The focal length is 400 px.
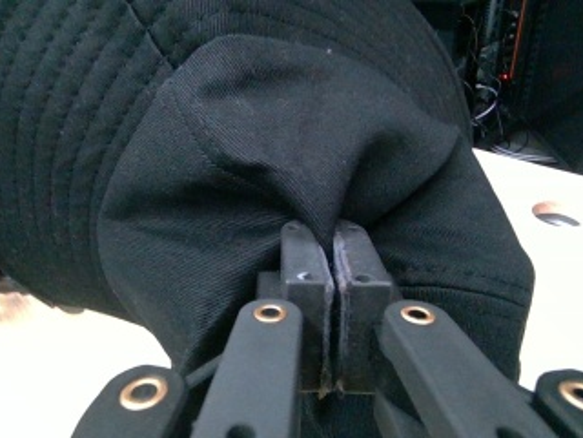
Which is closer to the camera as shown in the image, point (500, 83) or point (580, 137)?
point (580, 137)

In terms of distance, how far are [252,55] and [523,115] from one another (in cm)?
199.3

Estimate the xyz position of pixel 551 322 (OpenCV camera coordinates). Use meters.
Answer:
(0.201, 0.080, 0.311)

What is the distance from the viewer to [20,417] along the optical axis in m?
0.30

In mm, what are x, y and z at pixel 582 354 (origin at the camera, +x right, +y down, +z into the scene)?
(207, 97, 287)

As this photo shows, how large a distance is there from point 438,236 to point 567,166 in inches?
63.64

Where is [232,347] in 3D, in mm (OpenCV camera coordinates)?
(-9, 20, 61)

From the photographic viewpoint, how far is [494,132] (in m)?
1.69

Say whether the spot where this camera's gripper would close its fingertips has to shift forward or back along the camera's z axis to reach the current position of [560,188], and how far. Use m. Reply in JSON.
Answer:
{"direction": "forward", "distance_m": 0.334}

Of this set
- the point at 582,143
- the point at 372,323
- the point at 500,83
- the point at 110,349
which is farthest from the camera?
the point at 500,83

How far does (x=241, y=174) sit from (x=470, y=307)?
6.4 centimetres

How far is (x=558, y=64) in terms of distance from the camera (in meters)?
1.44

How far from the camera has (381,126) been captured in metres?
0.10

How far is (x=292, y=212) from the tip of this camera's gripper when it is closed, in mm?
19

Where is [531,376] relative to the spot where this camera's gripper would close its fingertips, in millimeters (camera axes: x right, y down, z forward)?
(162, 104, 167)

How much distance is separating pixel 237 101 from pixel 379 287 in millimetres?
54

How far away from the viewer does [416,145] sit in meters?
0.11

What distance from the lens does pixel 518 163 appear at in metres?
0.50

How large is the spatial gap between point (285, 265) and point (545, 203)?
44.6 cm

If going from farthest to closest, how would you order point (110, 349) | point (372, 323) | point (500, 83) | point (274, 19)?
point (500, 83), point (110, 349), point (274, 19), point (372, 323)

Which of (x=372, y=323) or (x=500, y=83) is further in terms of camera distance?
(x=500, y=83)

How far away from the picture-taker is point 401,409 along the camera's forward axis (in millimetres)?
69

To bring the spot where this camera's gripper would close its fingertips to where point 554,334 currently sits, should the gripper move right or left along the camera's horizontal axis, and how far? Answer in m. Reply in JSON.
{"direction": "right", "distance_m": 0.193}

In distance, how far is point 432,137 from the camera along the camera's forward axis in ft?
0.38

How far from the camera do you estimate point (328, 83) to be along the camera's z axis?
10.6cm

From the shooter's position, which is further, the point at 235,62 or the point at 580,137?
the point at 580,137
